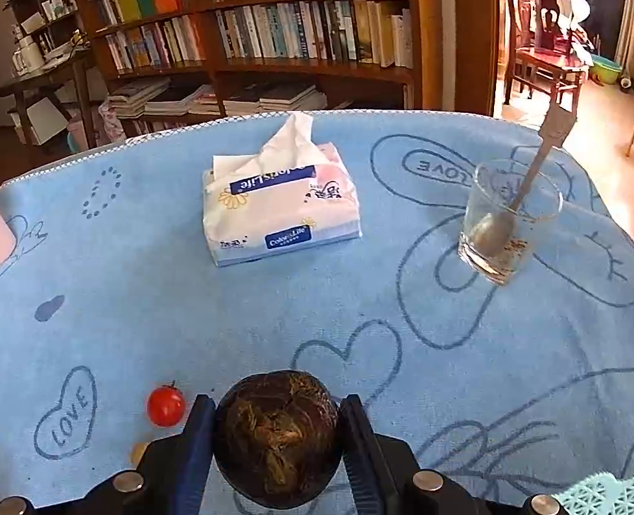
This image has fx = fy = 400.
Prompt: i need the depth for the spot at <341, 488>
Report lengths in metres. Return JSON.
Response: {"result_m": 0.202}

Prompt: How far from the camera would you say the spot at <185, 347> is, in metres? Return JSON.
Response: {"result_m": 0.280}

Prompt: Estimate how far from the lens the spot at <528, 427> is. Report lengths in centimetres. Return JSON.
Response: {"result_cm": 21.4}

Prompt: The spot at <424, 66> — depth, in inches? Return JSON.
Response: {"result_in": 40.2}

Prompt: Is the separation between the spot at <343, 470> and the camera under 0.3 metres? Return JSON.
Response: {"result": true}

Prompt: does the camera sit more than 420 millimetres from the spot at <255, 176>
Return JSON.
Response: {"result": false}

